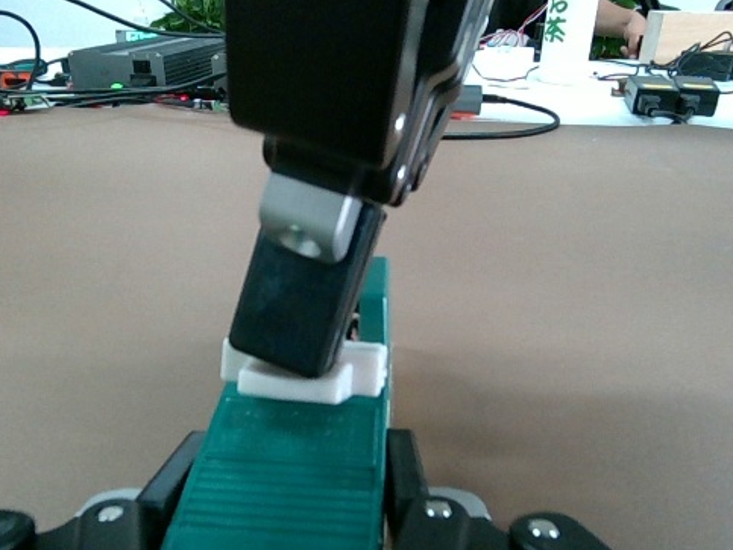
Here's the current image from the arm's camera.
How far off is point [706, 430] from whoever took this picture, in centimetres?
19.4 centimetres.
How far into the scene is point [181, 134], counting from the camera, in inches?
21.0 inches.
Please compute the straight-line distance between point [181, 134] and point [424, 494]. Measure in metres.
0.480 metres.
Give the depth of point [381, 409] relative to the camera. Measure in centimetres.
15.0 centimetres.
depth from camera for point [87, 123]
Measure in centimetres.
56.5 centimetres.
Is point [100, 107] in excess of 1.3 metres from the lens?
No.
